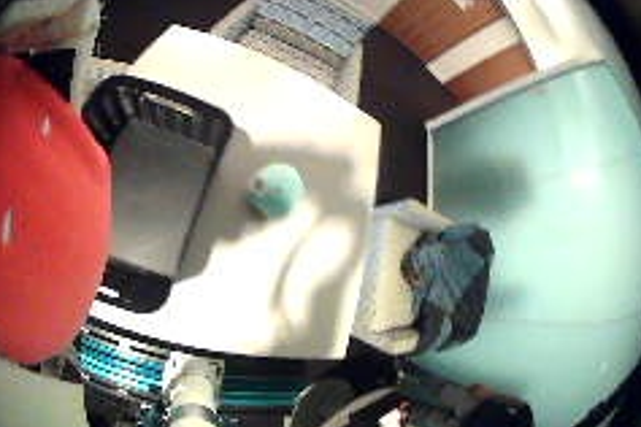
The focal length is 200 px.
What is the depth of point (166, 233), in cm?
37.5
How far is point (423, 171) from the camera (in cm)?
217.4
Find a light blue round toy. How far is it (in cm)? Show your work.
Position in the image: (277, 187)
Endpoints: (256, 208), (293, 171)
Size in the image = sqrt((293 - 256)^2 + (208 - 171)^2) = 52 px
Physical size ≈ 10.7 cm
Depth = focal length * physical size / size in the image = 200 * 10.7 / 52 = 41.2 cm
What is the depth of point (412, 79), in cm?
260.3
